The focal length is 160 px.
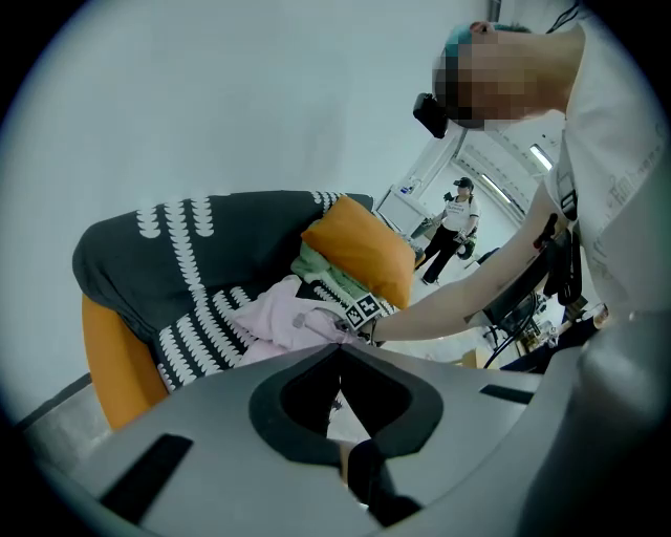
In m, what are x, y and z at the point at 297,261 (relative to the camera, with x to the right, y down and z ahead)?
(-0.169, -0.026, 0.645)

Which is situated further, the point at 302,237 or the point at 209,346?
the point at 302,237

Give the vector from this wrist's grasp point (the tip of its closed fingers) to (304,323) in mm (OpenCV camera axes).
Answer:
(-111, 119, 359)

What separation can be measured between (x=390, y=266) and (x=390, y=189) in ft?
4.104

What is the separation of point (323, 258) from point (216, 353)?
0.477 meters

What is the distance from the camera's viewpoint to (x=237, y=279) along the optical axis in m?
0.459

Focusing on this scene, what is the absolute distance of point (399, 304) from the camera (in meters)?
0.629

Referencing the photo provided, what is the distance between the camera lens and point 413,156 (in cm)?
135.4

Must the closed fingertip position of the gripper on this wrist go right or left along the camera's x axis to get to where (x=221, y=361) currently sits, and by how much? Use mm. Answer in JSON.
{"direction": "left", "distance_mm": 312}

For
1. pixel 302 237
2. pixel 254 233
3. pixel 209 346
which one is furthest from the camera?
pixel 302 237

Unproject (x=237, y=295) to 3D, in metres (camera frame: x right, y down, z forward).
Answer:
(-0.319, 0.087, 0.451)

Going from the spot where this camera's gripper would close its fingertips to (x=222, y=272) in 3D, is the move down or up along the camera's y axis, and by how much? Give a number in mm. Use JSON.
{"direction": "up", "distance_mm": 41}

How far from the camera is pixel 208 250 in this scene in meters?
0.332

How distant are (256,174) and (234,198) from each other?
98mm

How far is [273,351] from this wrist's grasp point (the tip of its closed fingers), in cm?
37.0

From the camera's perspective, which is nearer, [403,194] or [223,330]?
[223,330]

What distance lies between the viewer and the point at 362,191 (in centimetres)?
105.2

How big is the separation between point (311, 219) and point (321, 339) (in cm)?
46.5

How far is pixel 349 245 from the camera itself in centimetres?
59.4

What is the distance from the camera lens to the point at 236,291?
458mm

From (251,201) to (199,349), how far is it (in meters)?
0.432

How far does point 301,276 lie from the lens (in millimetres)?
637

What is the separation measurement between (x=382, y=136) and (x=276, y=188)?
0.684 metres

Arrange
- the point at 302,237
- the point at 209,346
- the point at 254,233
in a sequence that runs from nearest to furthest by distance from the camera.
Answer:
the point at 209,346
the point at 254,233
the point at 302,237

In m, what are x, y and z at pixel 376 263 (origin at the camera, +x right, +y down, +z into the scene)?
(0.152, -0.016, 0.606)

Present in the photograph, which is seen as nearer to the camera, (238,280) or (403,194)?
(238,280)

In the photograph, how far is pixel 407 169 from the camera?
1503mm
